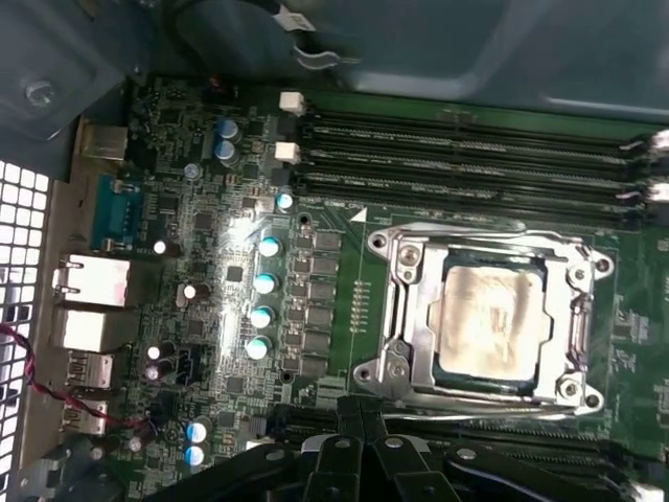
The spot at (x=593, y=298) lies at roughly 16.8 centimetres from the camera.
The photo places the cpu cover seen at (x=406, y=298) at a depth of 16.9 centimetres.
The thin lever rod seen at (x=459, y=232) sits 17.2 centimetres from the camera.
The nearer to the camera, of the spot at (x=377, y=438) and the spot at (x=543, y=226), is the spot at (x=377, y=438).
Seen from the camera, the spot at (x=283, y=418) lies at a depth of 16.9 centimetres.
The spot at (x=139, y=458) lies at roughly 17.2 centimetres from the camera.
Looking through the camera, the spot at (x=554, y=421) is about 16.9 centimetres away.
